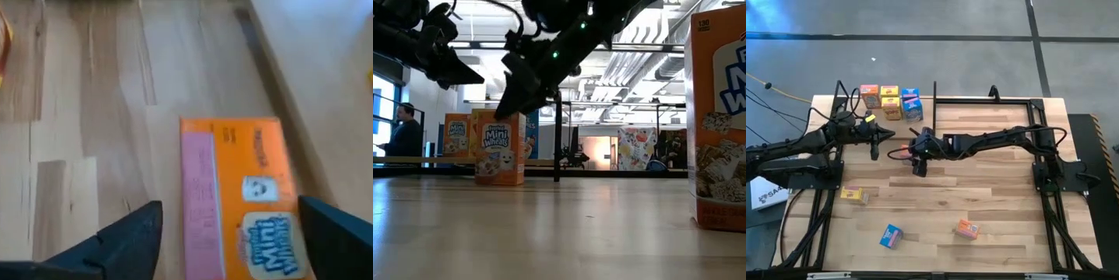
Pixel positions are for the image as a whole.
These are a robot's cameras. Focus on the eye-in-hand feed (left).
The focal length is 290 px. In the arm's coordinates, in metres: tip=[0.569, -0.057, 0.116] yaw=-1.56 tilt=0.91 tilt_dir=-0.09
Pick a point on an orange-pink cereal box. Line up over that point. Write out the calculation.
Orange-pink cereal box: pixel (243, 211)
Where the gripper would land: (231, 206)
Offset right in the image ≈ 0.002 m
Offset up in the image ≈ -0.005 m
Image right, in the arm's axes = (cos(yaw), sin(yaw)) = (cos(-1.56), sin(-1.56)) = (0.011, -1.000)
Image up, in the arm's axes = (-sin(yaw), cos(yaw)) = (1.000, 0.011)
Move = offset right × image right + offset up × image up = 0.002 × (0.011, -1.000) + (-0.005) × (1.000, 0.011) = (-0.005, -0.002) m
New position = tip + move = (0.569, -0.057) + (-0.005, -0.002) = (0.564, -0.059) m
Length of the move = √((-0.005)² + (-0.002)²) = 0.005 m
Already lined up (within 0.02 m)? 0.005 < 0.02, so yes
